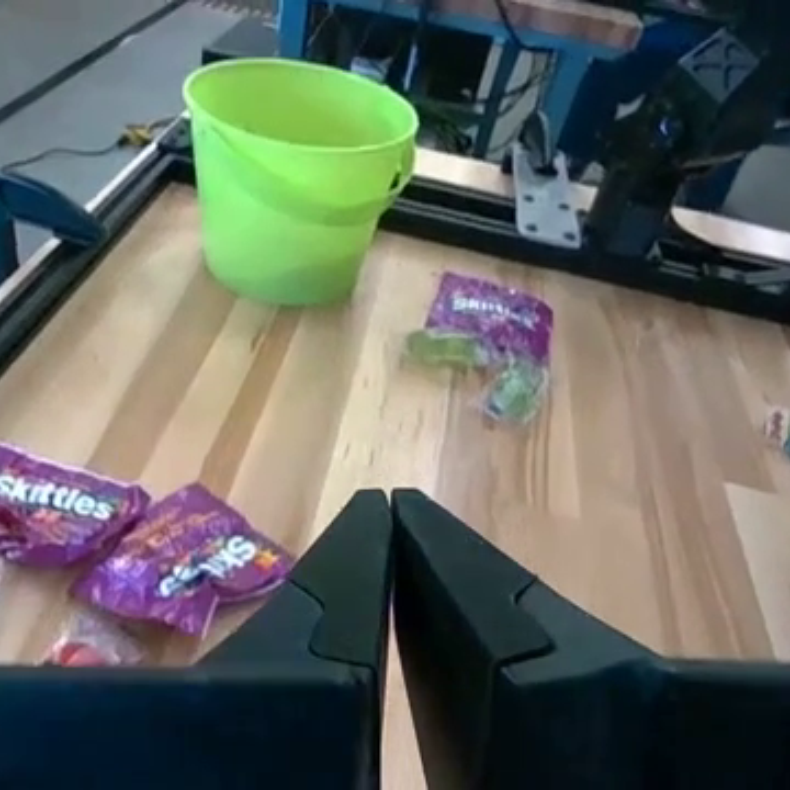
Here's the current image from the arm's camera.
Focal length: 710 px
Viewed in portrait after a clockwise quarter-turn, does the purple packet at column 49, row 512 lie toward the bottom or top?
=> Top
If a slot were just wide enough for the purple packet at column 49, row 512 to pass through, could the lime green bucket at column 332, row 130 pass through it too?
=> No
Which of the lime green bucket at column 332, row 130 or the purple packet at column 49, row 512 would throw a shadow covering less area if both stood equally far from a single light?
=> The purple packet
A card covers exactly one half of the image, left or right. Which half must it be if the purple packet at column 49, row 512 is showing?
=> Right
